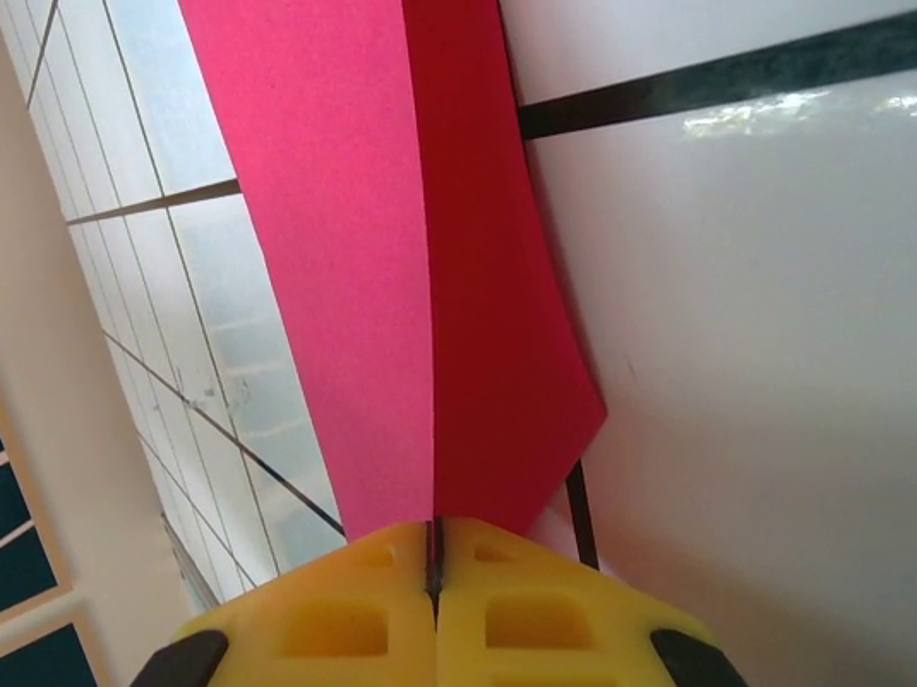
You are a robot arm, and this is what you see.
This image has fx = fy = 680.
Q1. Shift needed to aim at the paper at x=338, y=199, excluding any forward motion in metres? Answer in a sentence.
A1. Depth aside, aligning with the paper at x=338, y=199 needs a move of 0.016m left and 0.037m up.

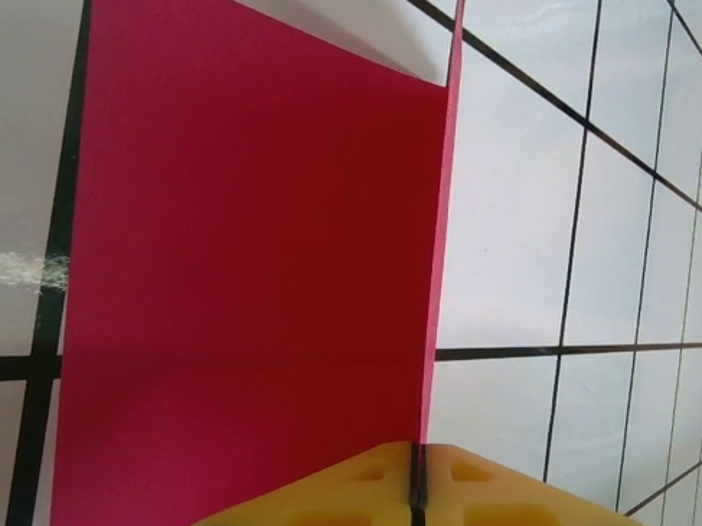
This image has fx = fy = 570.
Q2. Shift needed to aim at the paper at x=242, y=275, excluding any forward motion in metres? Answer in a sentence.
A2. Depth aside, aligning with the paper at x=242, y=275 needs a move of 0.038m left and 0.015m up.

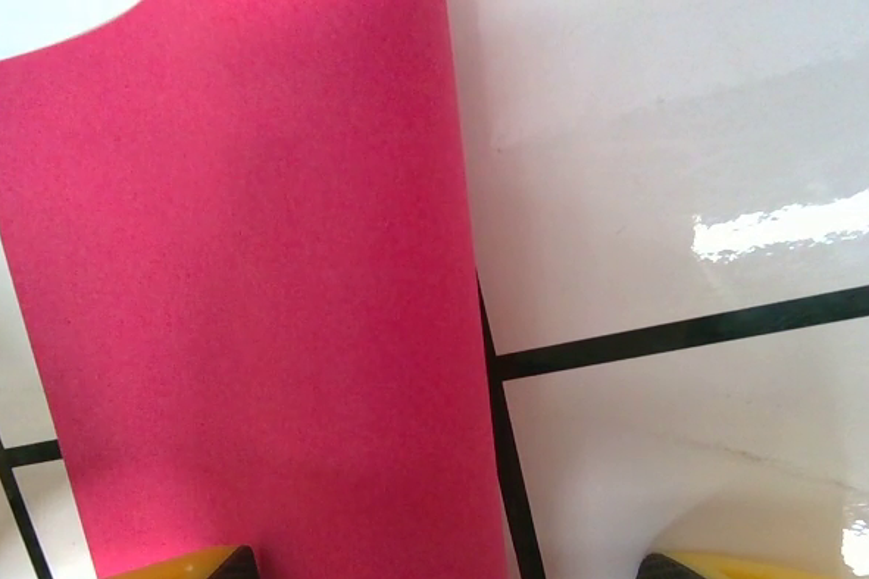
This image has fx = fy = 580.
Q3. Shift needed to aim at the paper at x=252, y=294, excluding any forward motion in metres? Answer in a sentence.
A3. Depth aside, aligning with the paper at x=252, y=294 needs a move of 0.033m left and 0.040m up.

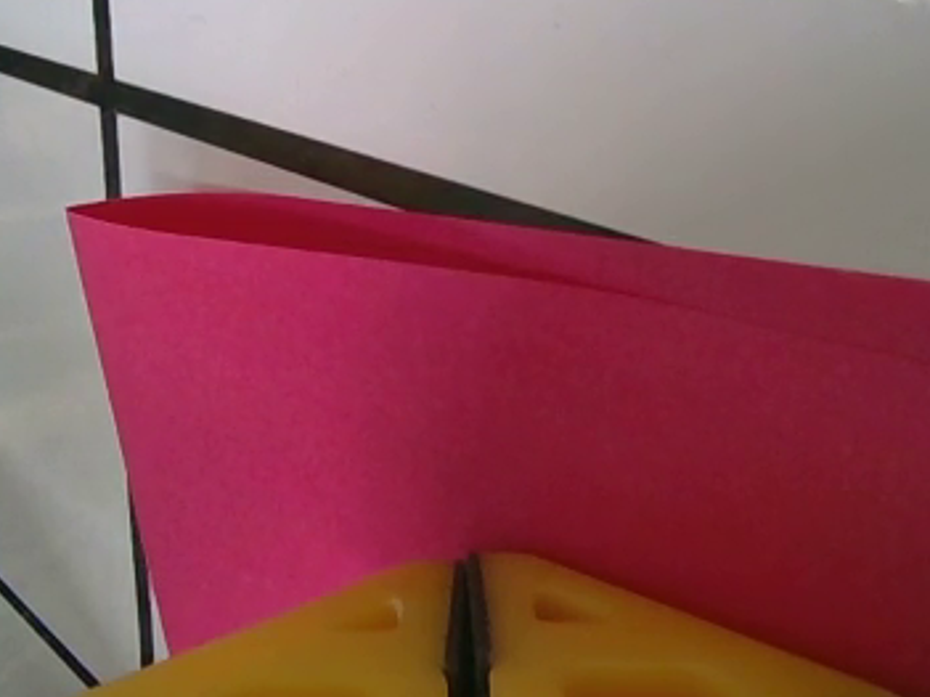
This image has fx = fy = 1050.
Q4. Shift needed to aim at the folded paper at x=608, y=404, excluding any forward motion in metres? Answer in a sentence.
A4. Depth aside, aligning with the folded paper at x=608, y=404 needs a move of 0.010m right and 0.025m up.

